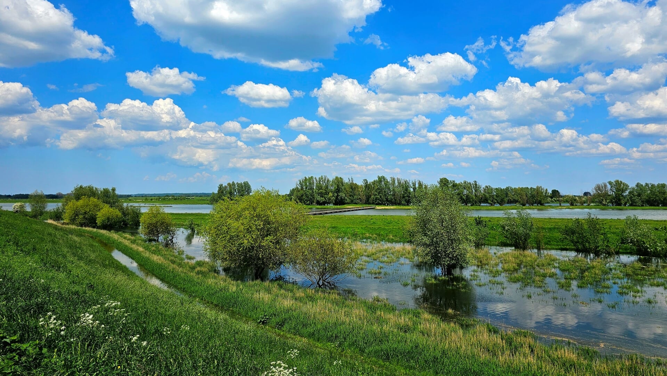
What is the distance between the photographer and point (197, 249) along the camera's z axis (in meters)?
52.7

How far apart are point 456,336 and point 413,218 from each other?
74.1 ft

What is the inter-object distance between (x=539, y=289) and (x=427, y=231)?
1123 cm

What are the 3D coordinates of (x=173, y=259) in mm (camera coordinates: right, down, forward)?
(-19958, 8853, 38969)

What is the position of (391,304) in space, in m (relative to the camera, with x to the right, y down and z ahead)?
(4.43, 8.84, 23.72)

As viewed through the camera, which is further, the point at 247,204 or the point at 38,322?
the point at 247,204

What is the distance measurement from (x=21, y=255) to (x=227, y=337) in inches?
695

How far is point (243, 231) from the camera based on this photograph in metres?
30.8

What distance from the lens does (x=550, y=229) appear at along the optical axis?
57188 mm

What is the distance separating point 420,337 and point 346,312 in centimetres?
532

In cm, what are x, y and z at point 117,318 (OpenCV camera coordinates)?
(-840, 505, 1218)

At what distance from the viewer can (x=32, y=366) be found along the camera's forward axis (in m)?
7.25

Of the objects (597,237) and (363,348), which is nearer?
(363,348)

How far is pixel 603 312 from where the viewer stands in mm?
22188

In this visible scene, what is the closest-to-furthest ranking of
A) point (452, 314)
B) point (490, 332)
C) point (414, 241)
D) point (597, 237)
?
point (490, 332)
point (452, 314)
point (414, 241)
point (597, 237)

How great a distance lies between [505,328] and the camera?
781 inches

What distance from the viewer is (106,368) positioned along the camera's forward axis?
26.8 ft

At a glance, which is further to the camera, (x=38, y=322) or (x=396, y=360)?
(x=396, y=360)

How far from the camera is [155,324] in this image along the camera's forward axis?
517 inches

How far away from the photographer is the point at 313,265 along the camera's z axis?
2930cm

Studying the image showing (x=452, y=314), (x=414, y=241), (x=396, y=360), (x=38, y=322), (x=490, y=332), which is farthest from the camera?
(x=414, y=241)

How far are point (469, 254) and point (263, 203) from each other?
877 inches

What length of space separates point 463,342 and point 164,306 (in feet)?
51.8
